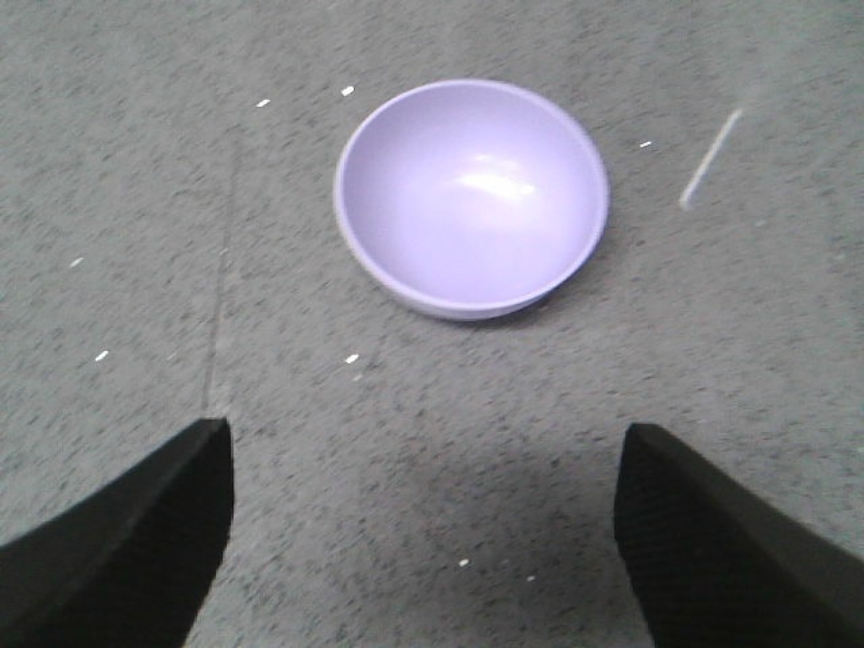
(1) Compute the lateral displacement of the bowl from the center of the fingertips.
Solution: 2.6 cm to the right or so.
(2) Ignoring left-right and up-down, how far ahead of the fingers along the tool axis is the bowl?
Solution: I'd say 27.3 cm.
